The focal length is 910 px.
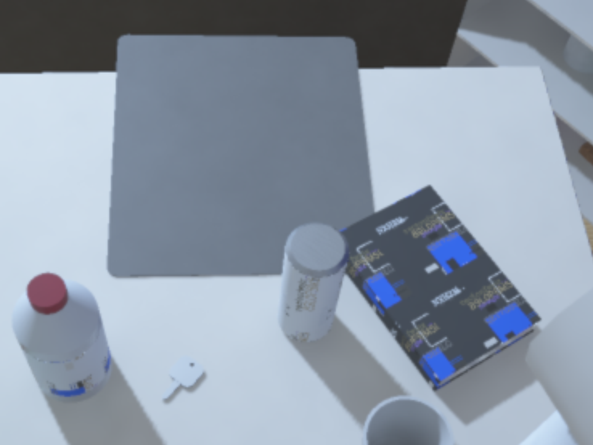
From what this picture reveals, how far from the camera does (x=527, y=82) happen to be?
105.0cm

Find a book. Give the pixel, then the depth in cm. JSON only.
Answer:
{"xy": [434, 286], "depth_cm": 86.6}

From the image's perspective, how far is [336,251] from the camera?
2.475 feet

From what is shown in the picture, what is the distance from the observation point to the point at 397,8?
1.383 meters

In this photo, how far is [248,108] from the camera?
99.8 cm

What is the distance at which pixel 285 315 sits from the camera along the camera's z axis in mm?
827
